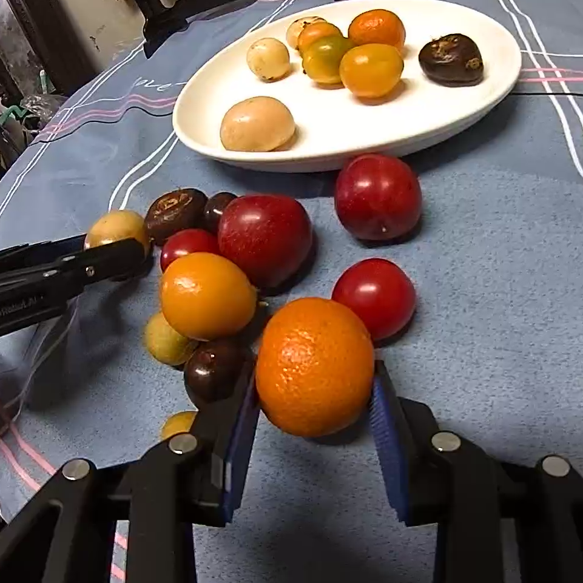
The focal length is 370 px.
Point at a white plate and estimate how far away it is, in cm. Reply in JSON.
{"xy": [339, 126], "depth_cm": 22.2}
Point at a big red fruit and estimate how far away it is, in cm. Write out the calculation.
Location: (265, 233)
Endpoints: (231, 202), (300, 265)
Span in the image = sqrt((300 - 231)**2 + (265 - 202)**2) = 93 px
True span ~ 4.1 cm
Depth = focal length * true span / span in the image = 370 * 4.1 / 93 = 16.3 cm
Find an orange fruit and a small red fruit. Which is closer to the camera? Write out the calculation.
Orange fruit: at (315, 359), depth ~ 10.5 cm
Small red fruit: at (373, 288), depth ~ 13.0 cm
Comparison: 10.5 < 13.0
Closer to the camera: orange fruit
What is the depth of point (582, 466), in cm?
9.3
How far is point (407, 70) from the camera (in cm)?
24.0
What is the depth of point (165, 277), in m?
0.14
